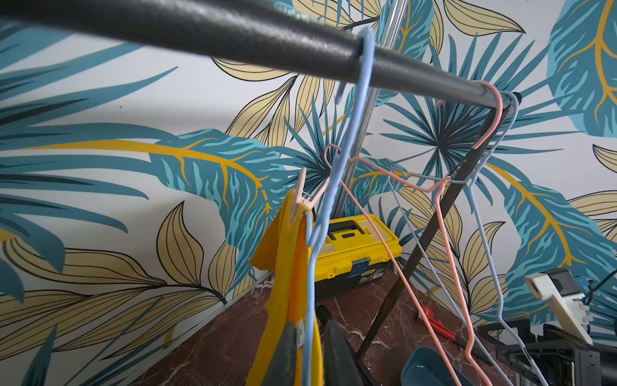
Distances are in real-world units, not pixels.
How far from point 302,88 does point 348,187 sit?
0.48m

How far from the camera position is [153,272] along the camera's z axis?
1.452ft

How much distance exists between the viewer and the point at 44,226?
29.1 centimetres

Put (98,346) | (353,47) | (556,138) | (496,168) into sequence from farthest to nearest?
1. (496,168)
2. (556,138)
3. (98,346)
4. (353,47)

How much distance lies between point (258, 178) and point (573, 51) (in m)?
0.73

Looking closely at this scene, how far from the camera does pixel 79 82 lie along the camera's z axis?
265 mm

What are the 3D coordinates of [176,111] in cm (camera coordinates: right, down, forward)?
(-19.9, -11.5, 35.9)

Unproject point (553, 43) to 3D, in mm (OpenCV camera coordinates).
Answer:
(539, -309, 520)

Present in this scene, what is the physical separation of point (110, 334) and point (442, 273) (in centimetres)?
90.9

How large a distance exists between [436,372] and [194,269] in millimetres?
647

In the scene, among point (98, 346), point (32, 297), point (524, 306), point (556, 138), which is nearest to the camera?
point (32, 297)

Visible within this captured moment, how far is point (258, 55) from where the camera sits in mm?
63

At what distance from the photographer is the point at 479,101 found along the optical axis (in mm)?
196

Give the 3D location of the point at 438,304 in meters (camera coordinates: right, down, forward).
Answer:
(0.451, 0.361, 0.809)

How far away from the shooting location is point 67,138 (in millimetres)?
277

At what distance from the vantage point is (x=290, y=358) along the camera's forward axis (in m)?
0.07

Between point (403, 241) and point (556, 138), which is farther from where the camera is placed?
point (403, 241)

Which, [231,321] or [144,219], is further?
[231,321]

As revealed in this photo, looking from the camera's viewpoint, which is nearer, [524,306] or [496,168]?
[496,168]

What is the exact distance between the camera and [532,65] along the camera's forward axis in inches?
21.60

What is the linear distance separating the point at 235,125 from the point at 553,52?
2.323ft

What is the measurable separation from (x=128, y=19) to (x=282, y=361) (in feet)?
0.29

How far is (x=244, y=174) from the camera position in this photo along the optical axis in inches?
20.65
